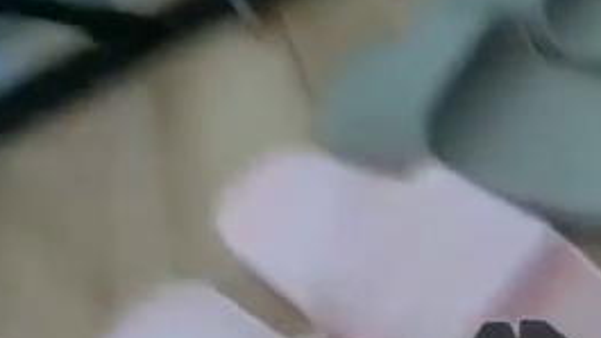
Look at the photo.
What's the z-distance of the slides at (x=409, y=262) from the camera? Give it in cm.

~30.0 centimetres

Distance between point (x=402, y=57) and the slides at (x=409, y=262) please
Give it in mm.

~139 millimetres

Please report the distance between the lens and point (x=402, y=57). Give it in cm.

~39.8 centimetres

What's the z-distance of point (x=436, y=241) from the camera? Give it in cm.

~30.4 centimetres

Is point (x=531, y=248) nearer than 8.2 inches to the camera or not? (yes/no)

no

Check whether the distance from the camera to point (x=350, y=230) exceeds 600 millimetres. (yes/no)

no

